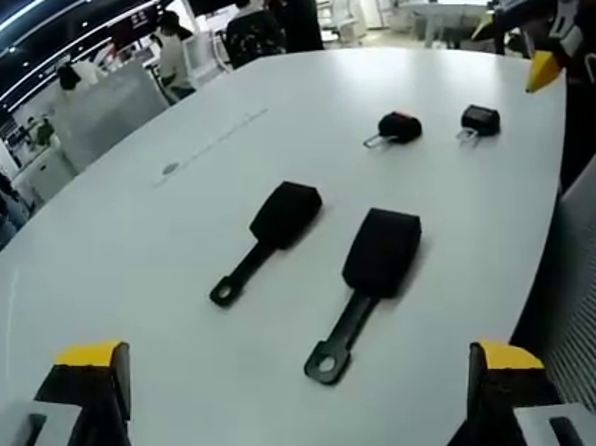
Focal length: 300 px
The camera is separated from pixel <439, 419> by 150 mm.
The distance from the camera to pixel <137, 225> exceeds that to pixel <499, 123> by 90 mm.
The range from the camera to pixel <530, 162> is 268 mm.
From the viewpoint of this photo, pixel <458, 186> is 283 mm away.
